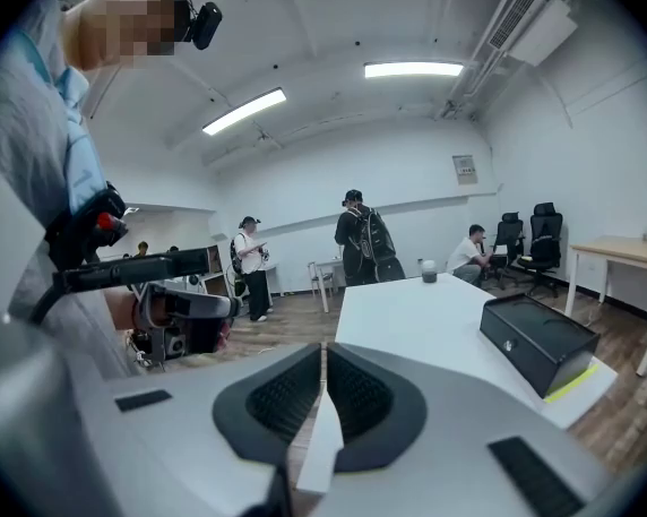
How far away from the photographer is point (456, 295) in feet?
1.886

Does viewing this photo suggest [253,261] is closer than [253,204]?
Yes

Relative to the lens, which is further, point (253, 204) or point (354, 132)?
point (253, 204)

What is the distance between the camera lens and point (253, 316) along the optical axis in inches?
100.52

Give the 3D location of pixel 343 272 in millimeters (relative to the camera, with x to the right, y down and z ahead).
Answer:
(378, 259, 3249)

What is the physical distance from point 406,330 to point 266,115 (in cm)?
336.3

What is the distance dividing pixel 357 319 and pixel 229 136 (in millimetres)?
3672

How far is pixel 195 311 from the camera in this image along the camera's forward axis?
0.555 feet

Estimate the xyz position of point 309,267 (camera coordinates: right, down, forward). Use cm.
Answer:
(-25.1, 16.1, 304.3)

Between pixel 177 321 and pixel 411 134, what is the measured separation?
12.122 ft

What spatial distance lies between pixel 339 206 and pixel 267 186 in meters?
1.482

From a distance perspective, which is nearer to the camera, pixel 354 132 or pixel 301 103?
pixel 301 103

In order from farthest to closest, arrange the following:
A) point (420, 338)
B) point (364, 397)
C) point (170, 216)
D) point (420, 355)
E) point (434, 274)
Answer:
point (170, 216) → point (434, 274) → point (420, 338) → point (420, 355) → point (364, 397)

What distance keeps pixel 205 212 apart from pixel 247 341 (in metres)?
2.778

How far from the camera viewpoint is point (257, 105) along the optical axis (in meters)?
1.560

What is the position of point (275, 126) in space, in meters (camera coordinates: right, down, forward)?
(-0.854, -2.364, 2.563)

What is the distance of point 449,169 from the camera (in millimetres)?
2450

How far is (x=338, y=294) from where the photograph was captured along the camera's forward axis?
3096 millimetres

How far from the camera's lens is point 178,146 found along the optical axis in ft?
7.139

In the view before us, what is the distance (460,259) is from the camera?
79.42 inches

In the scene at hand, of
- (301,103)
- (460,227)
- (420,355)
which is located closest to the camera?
(420,355)

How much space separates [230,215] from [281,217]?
123.8 centimetres

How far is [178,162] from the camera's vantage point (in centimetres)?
234.4
